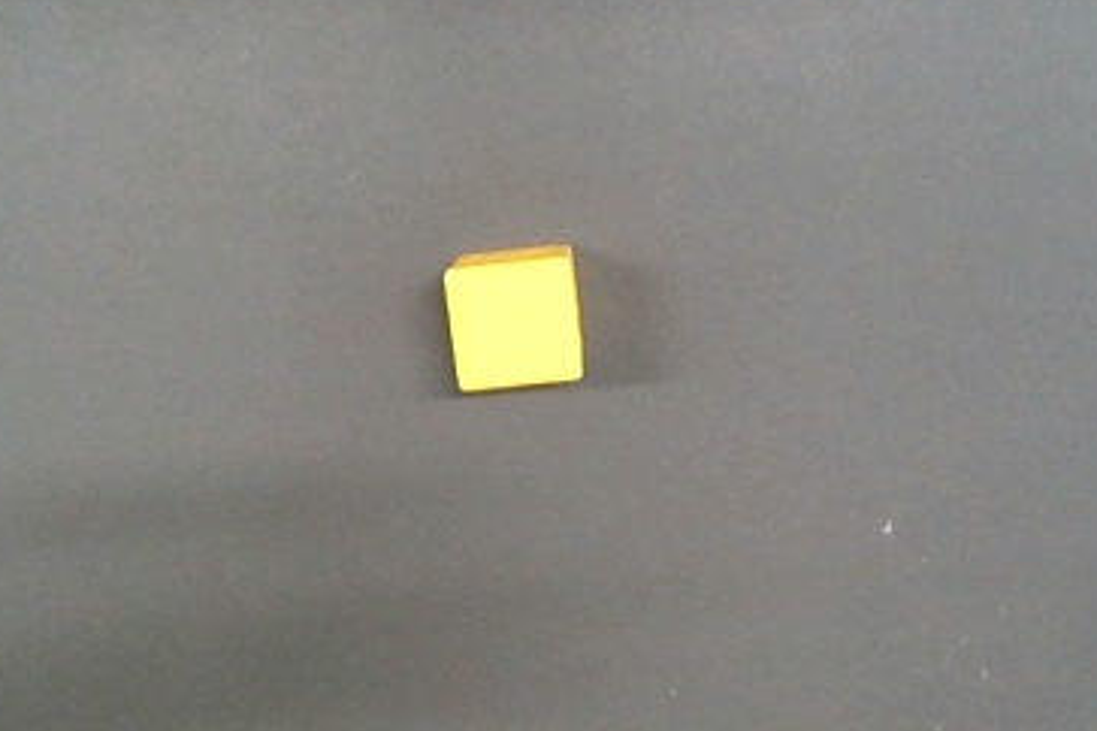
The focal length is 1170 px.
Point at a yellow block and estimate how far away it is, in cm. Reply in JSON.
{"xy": [515, 297], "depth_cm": 46.5}
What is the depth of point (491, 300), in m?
0.47
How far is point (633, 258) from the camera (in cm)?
50.6
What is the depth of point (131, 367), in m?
0.53
